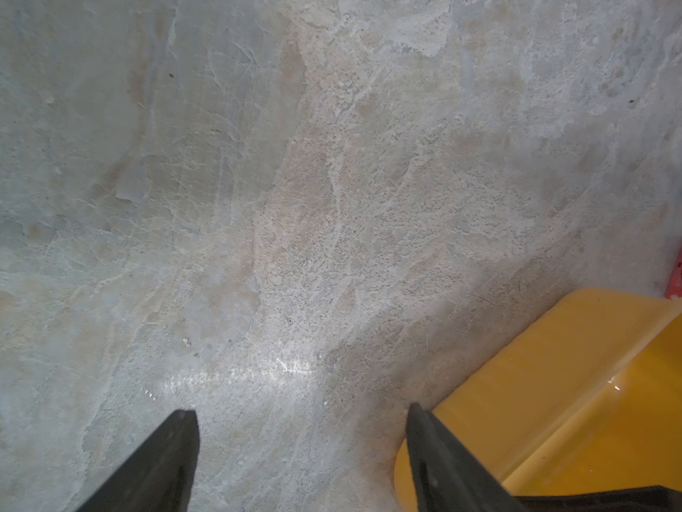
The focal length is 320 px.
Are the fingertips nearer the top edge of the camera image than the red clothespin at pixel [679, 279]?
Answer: no
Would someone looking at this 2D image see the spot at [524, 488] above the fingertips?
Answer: no
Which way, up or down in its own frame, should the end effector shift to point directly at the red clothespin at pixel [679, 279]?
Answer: down
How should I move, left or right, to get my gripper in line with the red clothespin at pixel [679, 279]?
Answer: right
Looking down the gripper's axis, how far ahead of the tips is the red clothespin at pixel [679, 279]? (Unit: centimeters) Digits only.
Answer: 18.2
